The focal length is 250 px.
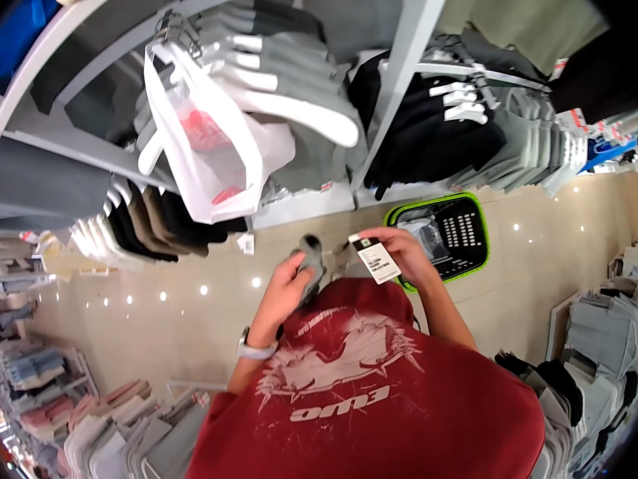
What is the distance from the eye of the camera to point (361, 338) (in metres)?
0.324

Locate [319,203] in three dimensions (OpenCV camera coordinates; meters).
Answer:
(0.004, -0.199, 1.342)

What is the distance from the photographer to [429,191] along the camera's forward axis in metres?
1.354

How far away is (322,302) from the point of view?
52.0cm

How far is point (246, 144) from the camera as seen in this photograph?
11.41 inches

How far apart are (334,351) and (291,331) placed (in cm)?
11.7

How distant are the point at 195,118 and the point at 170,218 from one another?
0.500 meters

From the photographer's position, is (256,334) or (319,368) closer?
(319,368)

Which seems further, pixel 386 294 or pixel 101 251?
pixel 101 251

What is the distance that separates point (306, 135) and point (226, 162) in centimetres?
19.8

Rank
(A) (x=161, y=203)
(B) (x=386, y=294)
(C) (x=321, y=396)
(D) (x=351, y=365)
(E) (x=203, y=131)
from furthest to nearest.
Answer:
1. (A) (x=161, y=203)
2. (B) (x=386, y=294)
3. (E) (x=203, y=131)
4. (D) (x=351, y=365)
5. (C) (x=321, y=396)

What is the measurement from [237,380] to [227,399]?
0.074m

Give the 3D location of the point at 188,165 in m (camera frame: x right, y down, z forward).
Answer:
(-0.179, -0.103, 0.292)

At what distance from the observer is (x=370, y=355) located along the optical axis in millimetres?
289

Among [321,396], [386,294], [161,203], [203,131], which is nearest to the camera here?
[321,396]

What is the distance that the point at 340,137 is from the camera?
1.205 feet

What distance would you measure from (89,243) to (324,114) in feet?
3.364

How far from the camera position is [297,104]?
1.052ft

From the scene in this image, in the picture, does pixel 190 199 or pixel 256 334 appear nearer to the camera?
pixel 190 199

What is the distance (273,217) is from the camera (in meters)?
1.389

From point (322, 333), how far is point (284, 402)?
142 millimetres

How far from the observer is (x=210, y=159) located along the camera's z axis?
1.707 feet

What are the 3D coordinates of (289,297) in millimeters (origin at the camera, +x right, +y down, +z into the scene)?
(-41, 83, 338)
